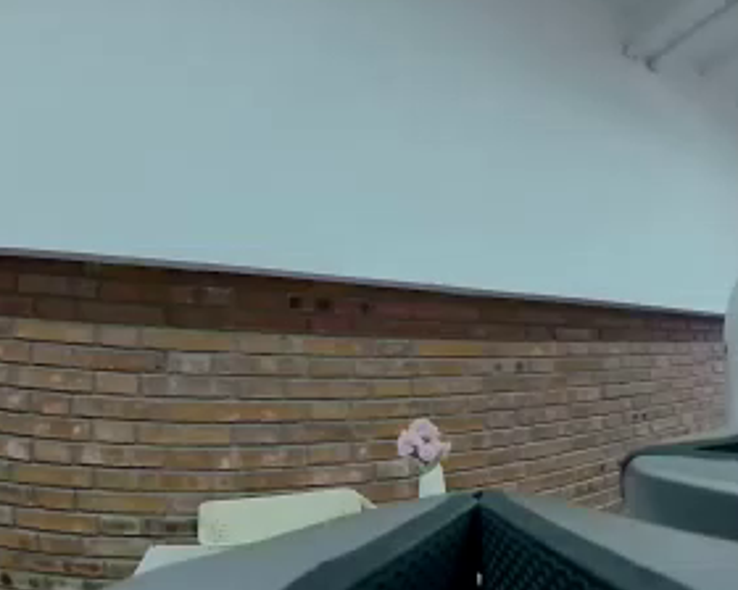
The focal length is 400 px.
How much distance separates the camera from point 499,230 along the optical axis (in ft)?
3.758

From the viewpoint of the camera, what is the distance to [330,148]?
1.046 metres

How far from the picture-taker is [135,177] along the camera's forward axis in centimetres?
90.8

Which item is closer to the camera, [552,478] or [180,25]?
[180,25]

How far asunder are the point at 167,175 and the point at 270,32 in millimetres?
511

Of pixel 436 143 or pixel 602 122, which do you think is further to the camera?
pixel 602 122

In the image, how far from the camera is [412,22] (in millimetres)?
1202

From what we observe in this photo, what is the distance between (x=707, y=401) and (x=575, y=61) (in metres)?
1.785

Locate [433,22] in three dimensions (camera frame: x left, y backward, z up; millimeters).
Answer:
(-179, -1226, 951)

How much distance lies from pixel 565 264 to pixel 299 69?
100.9cm

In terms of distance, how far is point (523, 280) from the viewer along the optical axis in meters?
1.136

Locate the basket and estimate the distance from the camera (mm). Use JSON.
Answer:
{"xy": [272, 512], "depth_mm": 870}

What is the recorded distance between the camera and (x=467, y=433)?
3.753ft

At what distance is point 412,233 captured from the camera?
1067 millimetres

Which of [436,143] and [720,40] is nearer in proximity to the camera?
[436,143]

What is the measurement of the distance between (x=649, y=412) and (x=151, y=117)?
1.999 m

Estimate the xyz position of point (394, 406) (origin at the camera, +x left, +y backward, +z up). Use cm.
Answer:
(-6.4, -110.7, -31.8)

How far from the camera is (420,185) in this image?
1.099 meters
